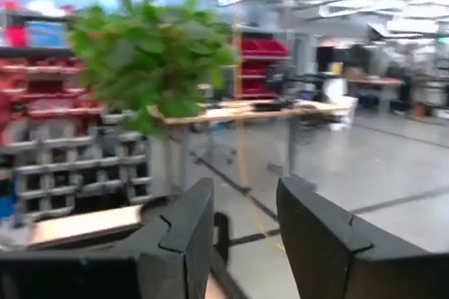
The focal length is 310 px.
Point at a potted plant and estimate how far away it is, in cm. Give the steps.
Pixel: (158, 60)
Edges: (133, 2), (181, 117)
Span in pixels = sqrt((181 - 133)^2 + (117 - 2)^2) = 125 px
True span: about 15.2 cm
Distance from the camera = focal length * true span / span in pixels = 310 * 15.2 / 125 = 37.7 cm
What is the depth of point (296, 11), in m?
5.125
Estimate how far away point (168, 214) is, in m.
0.075
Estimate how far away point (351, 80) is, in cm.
548.2
